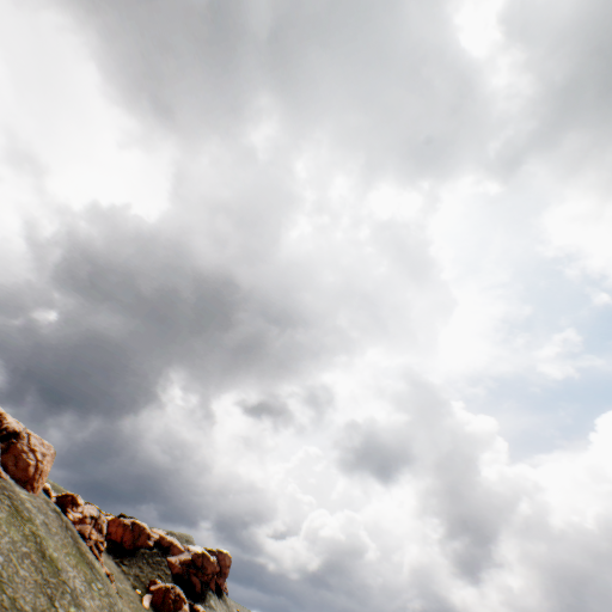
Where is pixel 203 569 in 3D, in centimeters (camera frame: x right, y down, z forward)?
(-1893, 4790, 7178)

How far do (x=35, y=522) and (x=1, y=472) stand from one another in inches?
305

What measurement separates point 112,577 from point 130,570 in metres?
13.5

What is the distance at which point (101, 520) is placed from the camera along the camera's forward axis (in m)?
61.5

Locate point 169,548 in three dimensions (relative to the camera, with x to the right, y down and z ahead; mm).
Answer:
(-25229, 43890, 71384)

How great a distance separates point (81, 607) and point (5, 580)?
930 cm

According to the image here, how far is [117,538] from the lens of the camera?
2656 inches

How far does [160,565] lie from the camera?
6670 cm

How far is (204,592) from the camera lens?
69382 mm

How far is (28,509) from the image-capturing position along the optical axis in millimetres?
43503

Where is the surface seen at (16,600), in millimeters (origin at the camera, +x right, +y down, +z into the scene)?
(-22915, 23053, 30745)

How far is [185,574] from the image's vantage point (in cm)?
6772

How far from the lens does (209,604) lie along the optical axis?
68.3 meters

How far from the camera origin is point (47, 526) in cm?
4431

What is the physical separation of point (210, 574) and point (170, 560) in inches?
331

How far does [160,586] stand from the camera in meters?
61.0

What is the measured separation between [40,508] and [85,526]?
947cm

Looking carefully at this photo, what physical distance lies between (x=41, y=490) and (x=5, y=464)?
29.6 ft
